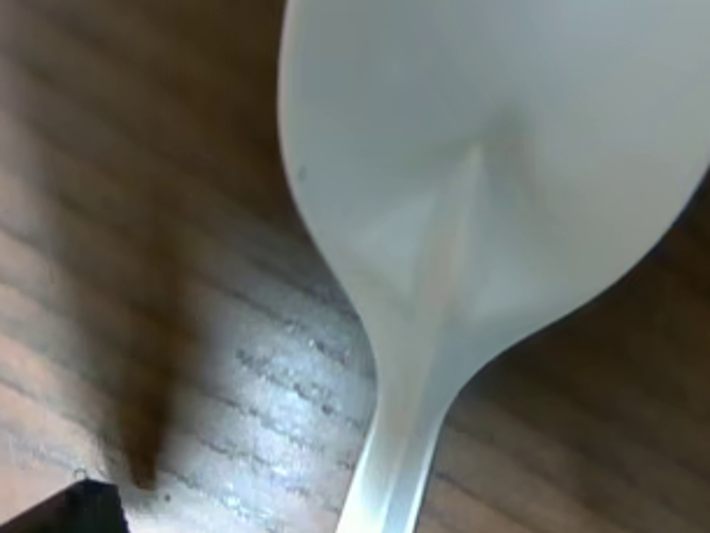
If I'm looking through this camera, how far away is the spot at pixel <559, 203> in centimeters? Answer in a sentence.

It's roughly 7.6 centimetres from the lens.

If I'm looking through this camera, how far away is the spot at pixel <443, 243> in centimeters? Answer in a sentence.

It's roughly 7.9 centimetres from the lens.

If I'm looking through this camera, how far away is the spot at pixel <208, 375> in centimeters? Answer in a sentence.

It's roughly 9.5 centimetres from the lens.

